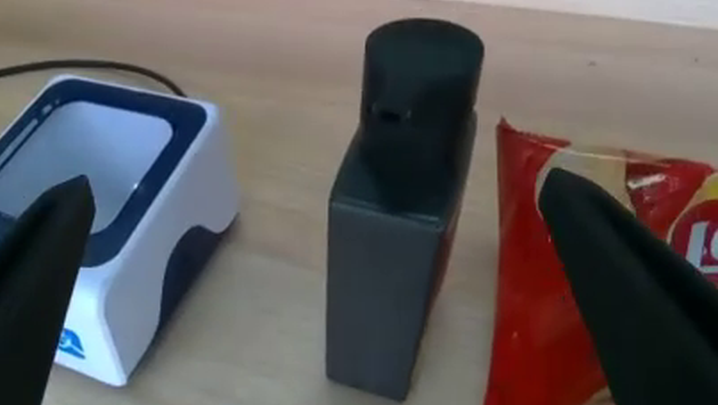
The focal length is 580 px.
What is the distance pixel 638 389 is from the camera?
0.094 m

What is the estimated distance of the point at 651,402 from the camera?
9.0 centimetres

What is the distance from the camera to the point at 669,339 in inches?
3.42

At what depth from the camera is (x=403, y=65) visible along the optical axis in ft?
0.497

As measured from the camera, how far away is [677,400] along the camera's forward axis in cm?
8.5

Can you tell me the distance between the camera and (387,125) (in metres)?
0.160

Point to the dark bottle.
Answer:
[396,282]

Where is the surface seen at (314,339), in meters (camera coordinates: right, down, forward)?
(-0.020, 0.061, 0.256)

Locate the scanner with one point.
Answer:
(102, 236)

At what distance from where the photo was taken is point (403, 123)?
159 millimetres

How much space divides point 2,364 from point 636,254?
3.89 inches

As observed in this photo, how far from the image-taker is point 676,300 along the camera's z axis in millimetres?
94

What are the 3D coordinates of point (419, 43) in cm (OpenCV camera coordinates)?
(1.5, -4.1, 15.6)

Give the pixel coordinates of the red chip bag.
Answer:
(544, 325)
